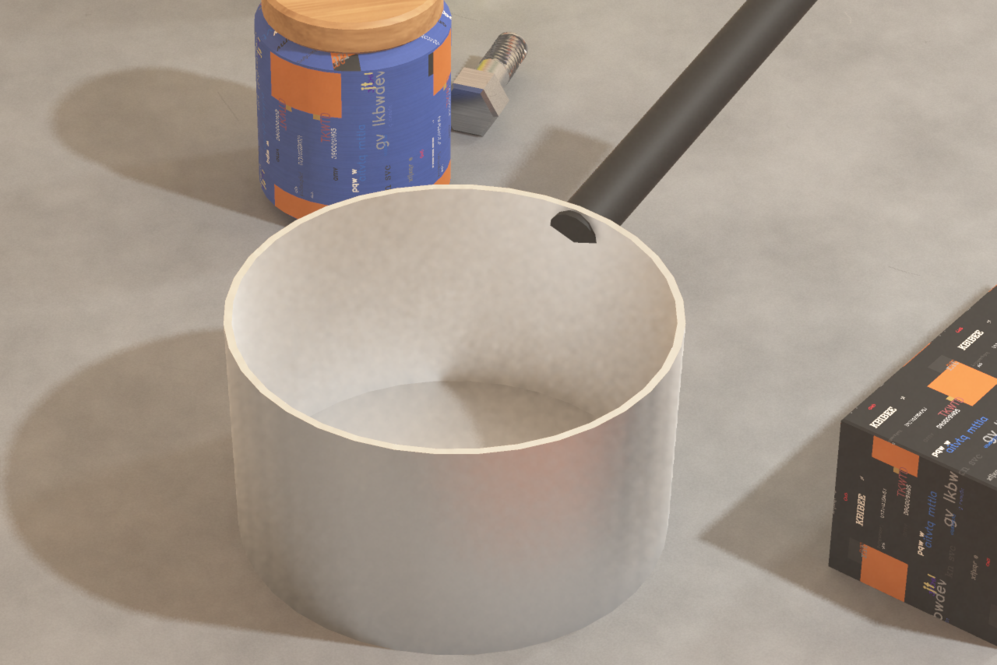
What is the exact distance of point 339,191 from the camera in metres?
1.499

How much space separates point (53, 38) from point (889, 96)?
38.5 centimetres

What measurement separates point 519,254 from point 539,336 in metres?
0.038

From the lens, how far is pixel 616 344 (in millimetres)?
1381

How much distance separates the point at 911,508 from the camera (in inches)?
51.15

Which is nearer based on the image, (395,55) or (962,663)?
(962,663)

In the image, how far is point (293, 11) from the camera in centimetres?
146.3

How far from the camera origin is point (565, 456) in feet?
4.117

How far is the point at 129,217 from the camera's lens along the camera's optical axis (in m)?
1.526

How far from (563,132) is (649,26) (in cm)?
10.1

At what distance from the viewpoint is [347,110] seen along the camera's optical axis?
1.475m

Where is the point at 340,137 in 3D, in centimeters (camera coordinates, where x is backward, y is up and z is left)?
(-148.3, 8.1, 6.6)

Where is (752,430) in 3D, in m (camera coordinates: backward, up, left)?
(-1.410, -0.039, -0.100)

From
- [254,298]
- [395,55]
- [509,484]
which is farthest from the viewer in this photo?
[395,55]

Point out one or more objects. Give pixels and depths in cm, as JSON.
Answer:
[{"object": "bolt", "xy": [486, 86], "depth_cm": 156.8}]

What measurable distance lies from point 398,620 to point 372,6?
297 millimetres

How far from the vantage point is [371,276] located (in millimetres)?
1390

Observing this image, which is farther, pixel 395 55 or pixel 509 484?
pixel 395 55
